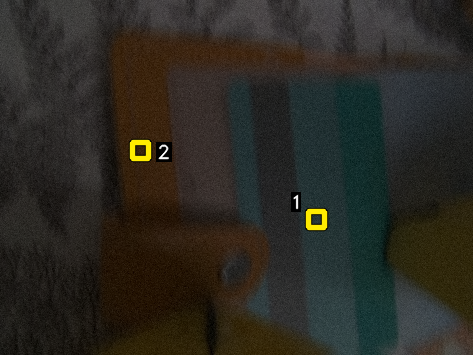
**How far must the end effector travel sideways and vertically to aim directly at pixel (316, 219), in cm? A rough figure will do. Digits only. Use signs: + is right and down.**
[+3, -2]

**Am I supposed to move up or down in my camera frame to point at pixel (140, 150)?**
up

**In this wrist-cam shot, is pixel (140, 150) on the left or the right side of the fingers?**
left

